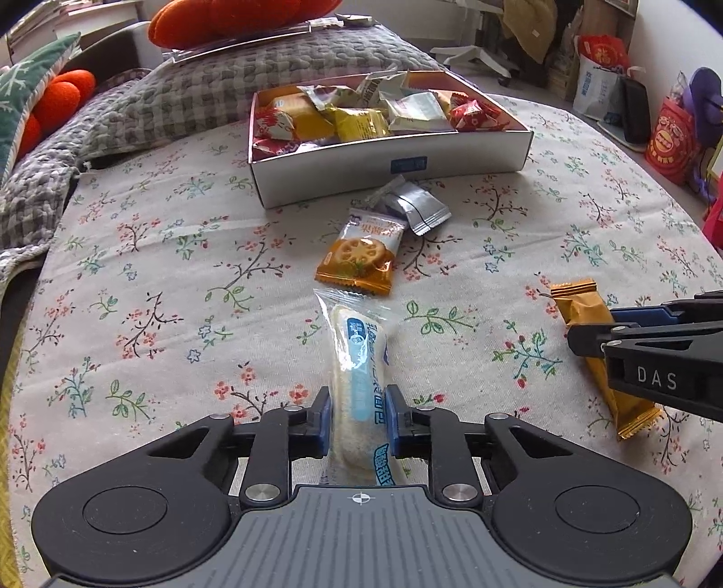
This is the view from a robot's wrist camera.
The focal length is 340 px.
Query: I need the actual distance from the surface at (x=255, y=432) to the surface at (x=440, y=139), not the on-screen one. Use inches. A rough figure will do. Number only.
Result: 10
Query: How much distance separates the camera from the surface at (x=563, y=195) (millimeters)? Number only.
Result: 276
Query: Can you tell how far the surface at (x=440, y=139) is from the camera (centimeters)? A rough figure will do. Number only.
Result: 24
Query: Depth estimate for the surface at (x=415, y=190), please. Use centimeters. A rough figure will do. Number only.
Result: 24
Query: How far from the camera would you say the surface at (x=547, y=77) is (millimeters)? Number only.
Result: 1387
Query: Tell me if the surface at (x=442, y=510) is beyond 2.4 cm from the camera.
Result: yes
